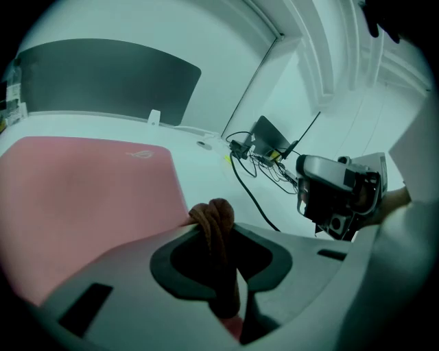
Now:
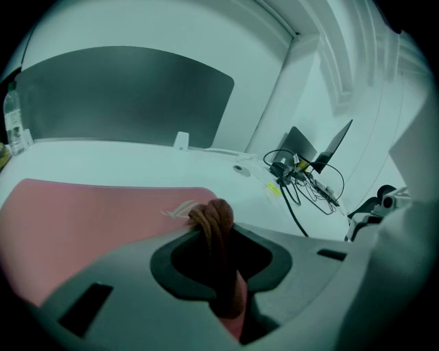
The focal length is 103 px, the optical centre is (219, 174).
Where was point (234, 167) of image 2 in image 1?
[198, 142]
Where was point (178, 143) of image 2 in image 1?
[151, 119]
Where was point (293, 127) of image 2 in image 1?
[262, 116]
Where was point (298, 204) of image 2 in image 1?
[254, 176]
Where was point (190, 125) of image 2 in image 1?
[161, 105]
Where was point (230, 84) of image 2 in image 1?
[197, 74]
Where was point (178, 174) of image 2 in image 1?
[146, 139]
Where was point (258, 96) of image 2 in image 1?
[234, 87]
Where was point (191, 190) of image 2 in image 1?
[151, 147]
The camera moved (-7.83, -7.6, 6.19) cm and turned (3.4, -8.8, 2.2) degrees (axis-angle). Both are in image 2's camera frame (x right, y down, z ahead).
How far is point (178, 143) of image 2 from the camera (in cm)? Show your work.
In image 1: (151, 119)
Lens distortion: too large to triangulate
Depth ≈ 28.9 cm
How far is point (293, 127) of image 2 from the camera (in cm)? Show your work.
In image 1: (262, 116)
Lens distortion: too large to triangulate
Depth ≈ 47.4 cm
